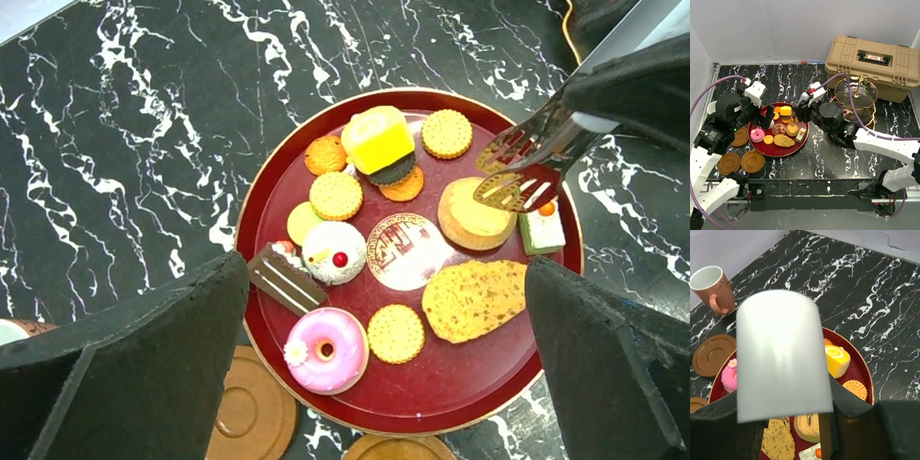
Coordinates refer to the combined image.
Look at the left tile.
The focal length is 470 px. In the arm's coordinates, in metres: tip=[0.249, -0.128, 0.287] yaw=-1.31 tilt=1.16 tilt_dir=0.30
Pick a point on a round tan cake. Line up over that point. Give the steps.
Round tan cake: at (473, 216)
Spot straight below the gripper: (408, 309)
Gap right in the image ≈ 0.054 m
Gap up in the image ≈ 0.073 m
Image right, in the arm's axes = (cos(yaw), sin(yaw)) = (cos(-1.31), sin(-1.31)) = (0.258, -0.966)
Image up, in the arm's axes = (-sin(yaw), cos(yaw)) = (0.966, 0.258)
Move = gap right · image right + gap up · image up = 0.054 · (0.258, -0.966) + 0.073 · (0.966, 0.258) = (0.084, -0.033) m
Target = tip + move = (0.249, -0.128) + (0.084, -0.033) = (0.333, -0.161) m
Distance to move = √(0.084² + (-0.033)²) = 0.090 m
Lined up to begin with (within 0.02 m)? 0.090 ≥ 0.02, so no
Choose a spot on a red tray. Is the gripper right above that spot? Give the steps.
Red tray: at (473, 369)
Spot straight below the gripper: (408, 309)
Gap right in the image ≈ 0.053 m
Gap up in the image ≈ -0.048 m
Image right, in the arm's axes = (cos(yaw), sin(yaw)) = (cos(-1.31), sin(-1.31)) = (0.258, -0.966)
Image up, in the arm's axes = (-sin(yaw), cos(yaw)) = (0.966, 0.258)
Move = gap right · image right + gap up · image up = 0.053 · (0.258, -0.966) + (-0.048) · (0.966, 0.258) = (-0.033, -0.064) m
Target = tip + move = (0.249, -0.128) + (-0.033, -0.064) = (0.216, -0.192) m
Distance to move = √((-0.033)² + (-0.064)²) = 0.072 m
Lined up (within 0.02 m)? 0.072 ≥ 0.02, so no
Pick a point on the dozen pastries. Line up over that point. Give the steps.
Dozen pastries: at (381, 140)
Spot straight below the gripper: (408, 309)
Gap right in the image ≈ -0.024 m
Gap up in the image ≈ 0.140 m
Image right, in the arm's axes = (cos(yaw), sin(yaw)) = (cos(-1.31), sin(-1.31)) = (0.258, -0.966)
Image up, in the arm's axes = (-sin(yaw), cos(yaw)) = (0.966, 0.258)
Move = gap right · image right + gap up · image up = -0.024 · (0.258, -0.966) + 0.140 · (0.966, 0.258) = (0.129, 0.059) m
Target = tip + move = (0.249, -0.128) + (0.129, 0.059) = (0.378, -0.069) m
Distance to move = √(0.129² + 0.059²) = 0.142 m
Lined up to begin with (within 0.02 m)? 0.142 ≥ 0.02, so no
